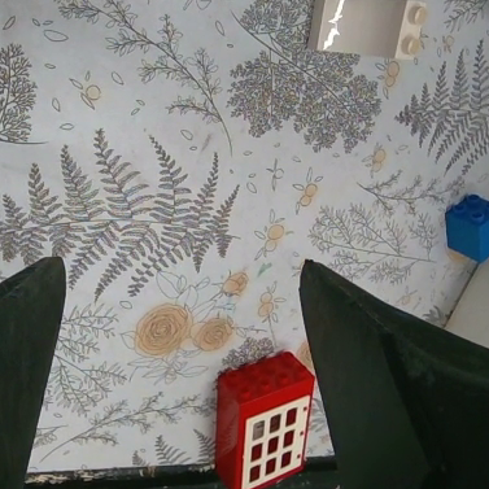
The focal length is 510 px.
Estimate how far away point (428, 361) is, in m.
0.075
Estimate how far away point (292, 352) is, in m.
0.395
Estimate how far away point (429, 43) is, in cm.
34.0
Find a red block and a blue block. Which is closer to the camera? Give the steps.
Red block: pixel (265, 398), depth ≈ 35.1 cm
Blue block: pixel (475, 221), depth ≈ 39.4 cm
Comparison: 35.1 < 39.4
Closer to the camera: red block
